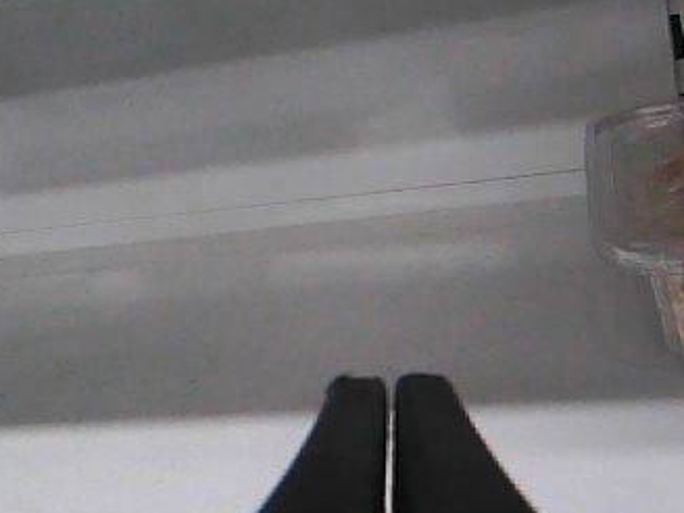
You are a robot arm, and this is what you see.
* **camera-to-point (647,501) distance:** 42.2 centimeters
* **point (593,466) depth from viewpoint:** 44.8 centimeters
* **point (657,278) distance from lens:** 43.4 centimeters
* **d(point (647,501), point (657,278)):** 9.2 centimeters
* **camera-to-point (472,251) distance:** 63.4 centimeters
